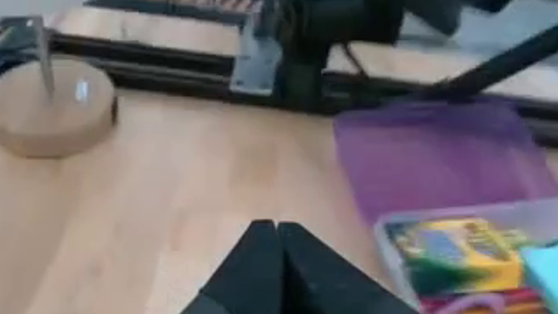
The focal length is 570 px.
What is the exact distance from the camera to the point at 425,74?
0.79 meters

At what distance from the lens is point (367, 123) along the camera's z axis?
2.103 ft

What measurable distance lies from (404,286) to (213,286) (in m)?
0.43

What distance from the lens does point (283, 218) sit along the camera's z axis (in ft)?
1.85

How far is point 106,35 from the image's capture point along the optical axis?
767mm

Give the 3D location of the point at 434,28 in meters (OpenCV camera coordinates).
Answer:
(0.099, -0.083, 0.376)

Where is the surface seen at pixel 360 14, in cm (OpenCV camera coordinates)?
(8.6, -15.2, 61.6)

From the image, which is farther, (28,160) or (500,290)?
(28,160)

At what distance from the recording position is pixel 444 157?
2.065 feet

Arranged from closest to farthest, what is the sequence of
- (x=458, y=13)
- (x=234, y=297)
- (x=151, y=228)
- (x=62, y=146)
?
(x=234, y=297) < (x=458, y=13) < (x=151, y=228) < (x=62, y=146)

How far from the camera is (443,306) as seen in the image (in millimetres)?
488

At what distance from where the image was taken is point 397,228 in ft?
1.74

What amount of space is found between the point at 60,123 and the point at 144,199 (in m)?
0.12

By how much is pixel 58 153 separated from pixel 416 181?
374 mm

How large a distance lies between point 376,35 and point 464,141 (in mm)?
154

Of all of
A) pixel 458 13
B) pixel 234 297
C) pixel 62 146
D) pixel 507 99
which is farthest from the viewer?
pixel 507 99

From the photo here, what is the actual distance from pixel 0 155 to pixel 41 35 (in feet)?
0.45

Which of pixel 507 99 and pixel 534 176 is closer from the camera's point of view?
pixel 534 176

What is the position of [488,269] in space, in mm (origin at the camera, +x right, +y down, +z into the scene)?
(174, 94, 493)

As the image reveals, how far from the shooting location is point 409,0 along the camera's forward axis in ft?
1.30

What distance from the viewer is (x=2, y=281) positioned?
0.47m

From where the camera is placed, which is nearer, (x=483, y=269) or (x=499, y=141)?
(x=483, y=269)
